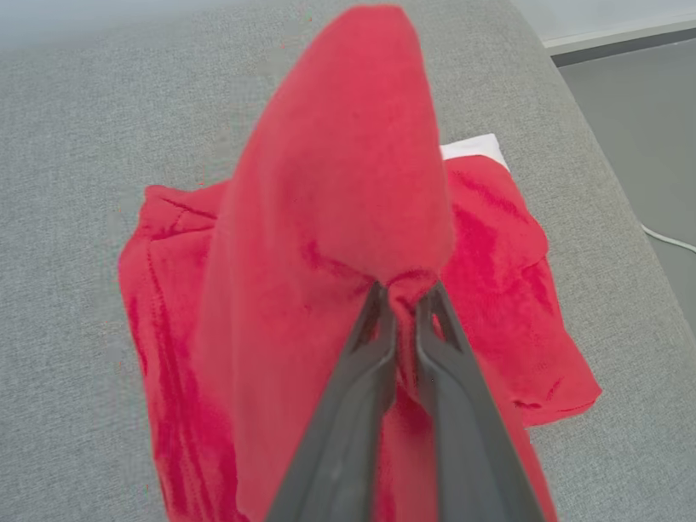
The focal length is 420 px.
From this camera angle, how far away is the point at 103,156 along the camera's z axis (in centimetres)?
28.8

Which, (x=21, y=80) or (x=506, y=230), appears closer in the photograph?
(x=506, y=230)

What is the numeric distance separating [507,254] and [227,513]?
0.194 metres

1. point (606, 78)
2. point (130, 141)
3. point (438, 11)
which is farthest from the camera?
point (606, 78)

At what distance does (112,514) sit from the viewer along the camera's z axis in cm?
22.2

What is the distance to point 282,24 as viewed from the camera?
1.093 ft

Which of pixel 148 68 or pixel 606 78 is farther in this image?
pixel 606 78

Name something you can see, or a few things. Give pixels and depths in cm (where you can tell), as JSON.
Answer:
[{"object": "garment", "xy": [336, 162]}, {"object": "white strip", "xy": [472, 146], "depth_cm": 25.5}, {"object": "cushion", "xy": [4, 238], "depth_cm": 27.0}]

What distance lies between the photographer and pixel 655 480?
0.224 m

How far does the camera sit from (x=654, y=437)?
23.1 cm

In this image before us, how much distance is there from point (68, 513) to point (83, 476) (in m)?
0.019

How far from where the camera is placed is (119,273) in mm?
232

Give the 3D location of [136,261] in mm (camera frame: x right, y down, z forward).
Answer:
(-106, 0, 230)

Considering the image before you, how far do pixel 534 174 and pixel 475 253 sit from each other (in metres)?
0.102

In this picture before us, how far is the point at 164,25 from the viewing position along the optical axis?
336 mm

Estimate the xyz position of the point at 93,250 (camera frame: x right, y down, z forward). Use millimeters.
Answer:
(-145, -5, 264)

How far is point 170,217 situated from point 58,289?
8.0 cm

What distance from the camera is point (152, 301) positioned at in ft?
0.734
